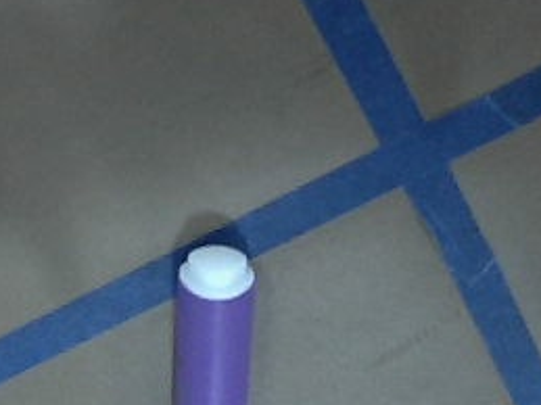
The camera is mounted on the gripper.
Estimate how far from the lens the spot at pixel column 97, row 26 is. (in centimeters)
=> 18.1 cm
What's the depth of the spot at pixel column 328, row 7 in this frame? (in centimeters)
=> 18.3 cm
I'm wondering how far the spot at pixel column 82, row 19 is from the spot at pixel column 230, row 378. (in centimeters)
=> 7.8 cm
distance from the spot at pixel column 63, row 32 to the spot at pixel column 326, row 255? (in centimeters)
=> 7.1 cm
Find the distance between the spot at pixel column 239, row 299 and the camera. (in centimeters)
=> 19.2 cm
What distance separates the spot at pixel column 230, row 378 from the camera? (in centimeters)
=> 20.0 cm
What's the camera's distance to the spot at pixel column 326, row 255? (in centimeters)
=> 20.4 cm
